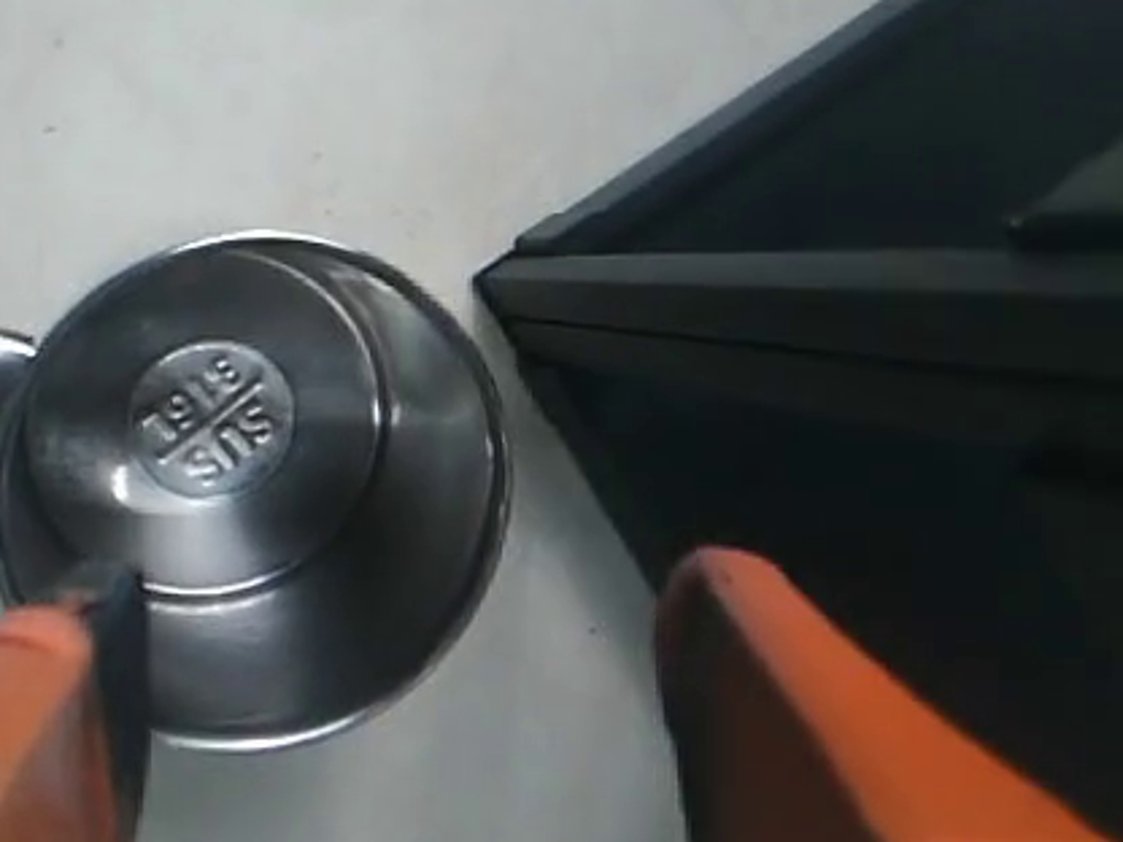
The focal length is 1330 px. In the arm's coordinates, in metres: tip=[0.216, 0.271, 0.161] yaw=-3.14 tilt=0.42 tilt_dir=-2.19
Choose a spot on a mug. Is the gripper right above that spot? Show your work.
Mug: at (249, 479)
Spot straight below the gripper: (218, 432)
Error right in the image ≈ 0.006 m
Error up in the image ≈ -0.010 m
Image right, in the arm's axes = (cos(yaw), sin(yaw)) = (cos(-3.14), sin(-3.14)) = (-1.000, -0.002)
Image up, in the arm's axes = (-sin(yaw), cos(yaw)) = (0.002, -1.000)
Move = error right · image right + error up · image up = 0.006 · (-1.000, -0.002) + (-0.010) · (0.002, -1.000) = (-0.006, 0.010) m
Target = tip + move = (0.216, 0.271) + (-0.006, 0.010) = (0.210, 0.281) m
Distance to move = √((-0.006)² + 0.010²) = 0.012 m
Lined up (within 0.02 m)? 0.012 < 0.02, so yes
